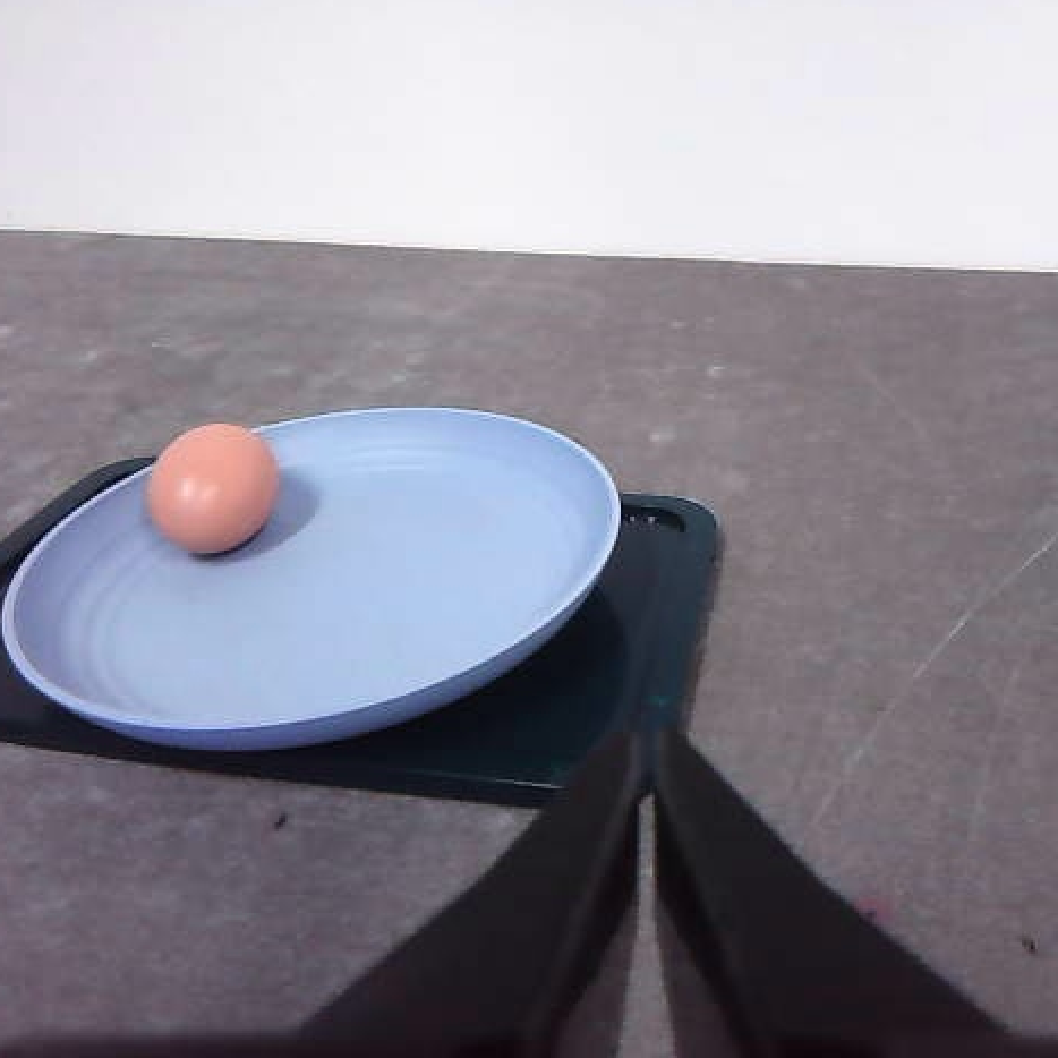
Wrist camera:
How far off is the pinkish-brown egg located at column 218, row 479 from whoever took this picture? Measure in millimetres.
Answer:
367
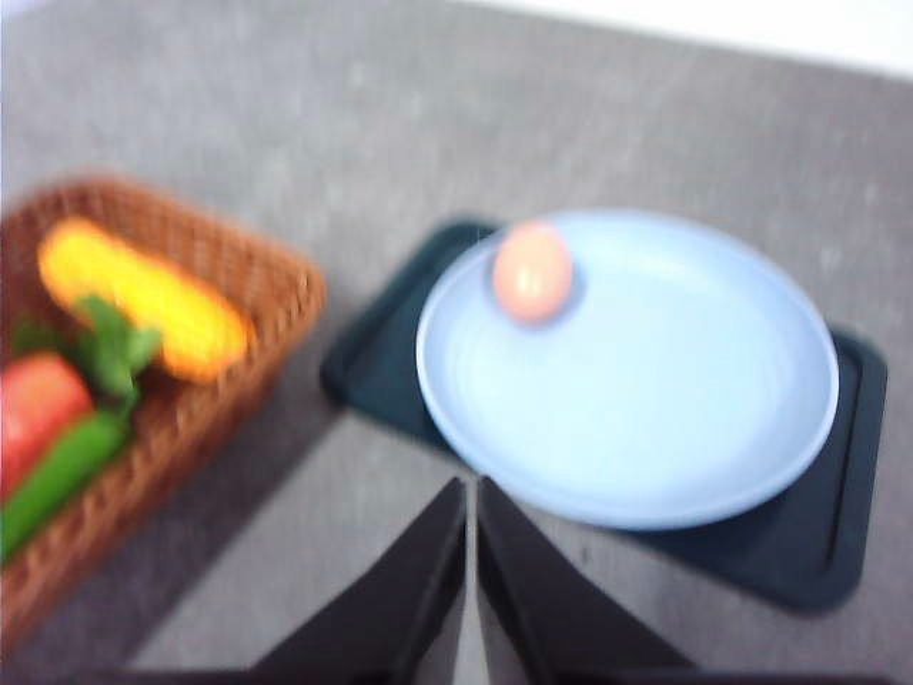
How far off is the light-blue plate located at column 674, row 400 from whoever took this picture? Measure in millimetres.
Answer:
323
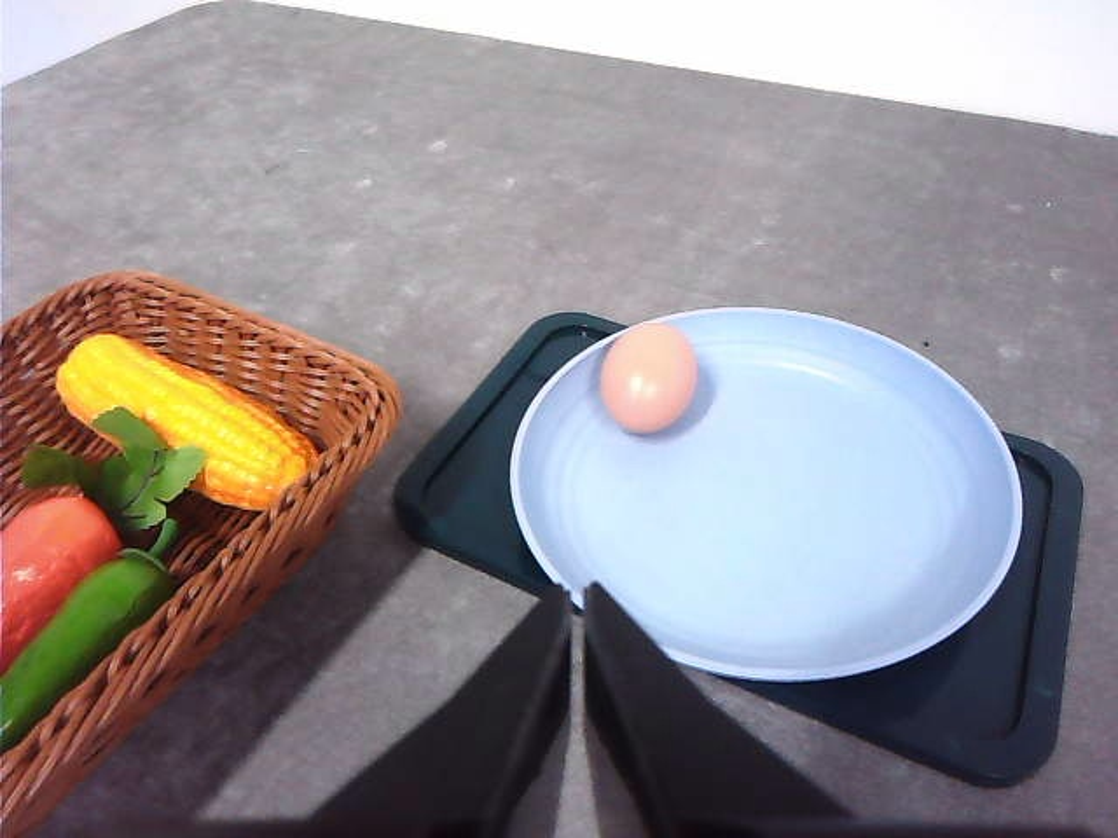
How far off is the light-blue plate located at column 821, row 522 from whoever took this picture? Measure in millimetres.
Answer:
327
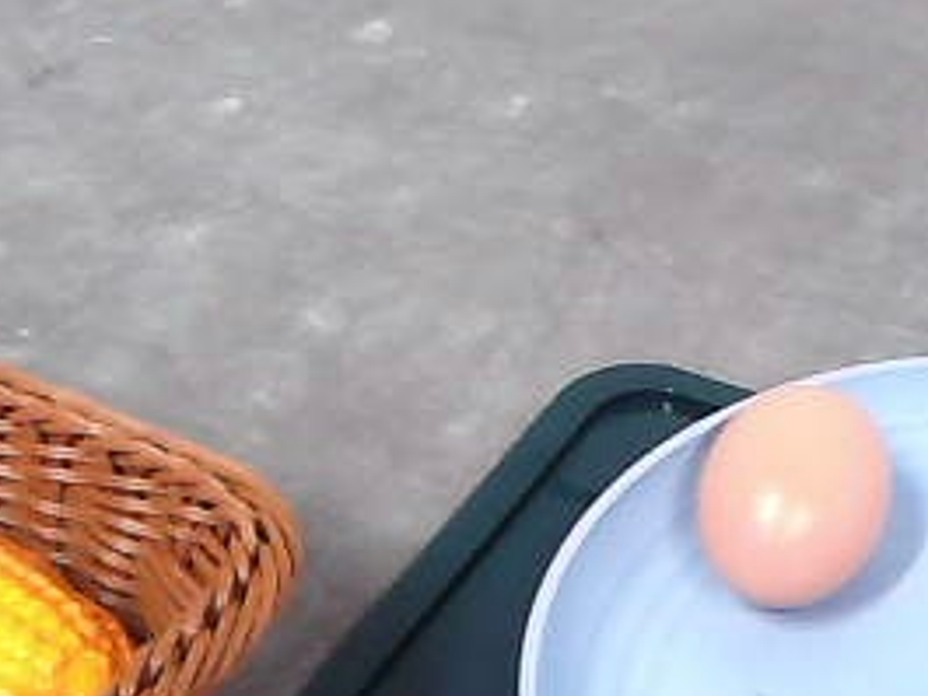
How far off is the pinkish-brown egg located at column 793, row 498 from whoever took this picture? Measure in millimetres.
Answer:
344
